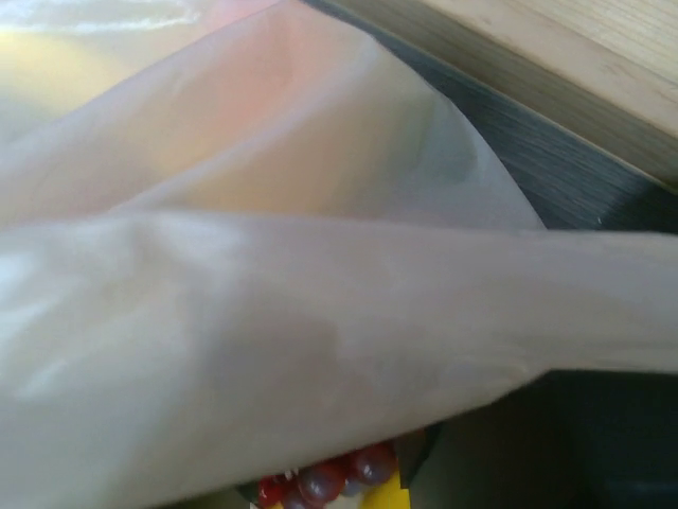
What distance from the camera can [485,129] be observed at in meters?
0.213

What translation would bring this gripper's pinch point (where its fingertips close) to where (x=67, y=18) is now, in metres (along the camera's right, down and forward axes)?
(-0.137, -0.138, 0.060)

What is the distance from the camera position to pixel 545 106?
7.47 inches

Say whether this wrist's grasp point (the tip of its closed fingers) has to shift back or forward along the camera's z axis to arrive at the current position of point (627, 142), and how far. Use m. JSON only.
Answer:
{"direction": "forward", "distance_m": 0.029}

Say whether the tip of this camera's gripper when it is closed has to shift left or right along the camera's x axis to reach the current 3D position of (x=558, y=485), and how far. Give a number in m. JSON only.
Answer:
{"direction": "right", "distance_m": 0.026}

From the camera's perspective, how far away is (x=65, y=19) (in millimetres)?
209

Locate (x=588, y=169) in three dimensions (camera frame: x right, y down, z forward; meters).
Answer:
(0.123, -0.042, 0.205)

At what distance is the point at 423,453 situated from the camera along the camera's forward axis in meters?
0.095

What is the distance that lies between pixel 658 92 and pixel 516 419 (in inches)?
6.52

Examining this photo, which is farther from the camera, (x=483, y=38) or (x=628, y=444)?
(x=483, y=38)

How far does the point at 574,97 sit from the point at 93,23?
232 mm

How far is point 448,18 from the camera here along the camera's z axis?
16.8 cm

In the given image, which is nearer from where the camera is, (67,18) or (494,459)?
(494,459)

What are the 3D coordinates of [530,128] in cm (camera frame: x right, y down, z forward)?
(9.6, -6.3, 20.9)

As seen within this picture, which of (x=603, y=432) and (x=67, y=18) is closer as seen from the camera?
(x=603, y=432)

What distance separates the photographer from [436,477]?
3.23 inches

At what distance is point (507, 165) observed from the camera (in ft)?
0.696

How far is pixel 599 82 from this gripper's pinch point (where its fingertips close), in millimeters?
132

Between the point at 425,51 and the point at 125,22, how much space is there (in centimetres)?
15.3

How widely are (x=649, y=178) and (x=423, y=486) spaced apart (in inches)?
7.34

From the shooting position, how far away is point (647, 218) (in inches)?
7.93

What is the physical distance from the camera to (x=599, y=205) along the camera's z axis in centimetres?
20.5

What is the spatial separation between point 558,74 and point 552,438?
16.1cm

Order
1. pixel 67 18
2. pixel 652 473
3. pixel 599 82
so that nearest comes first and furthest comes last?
pixel 652 473 → pixel 599 82 → pixel 67 18

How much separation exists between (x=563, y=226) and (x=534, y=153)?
40 mm

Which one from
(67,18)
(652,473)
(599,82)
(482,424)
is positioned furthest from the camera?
(67,18)

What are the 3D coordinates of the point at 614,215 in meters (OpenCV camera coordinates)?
(0.136, -0.019, 0.204)
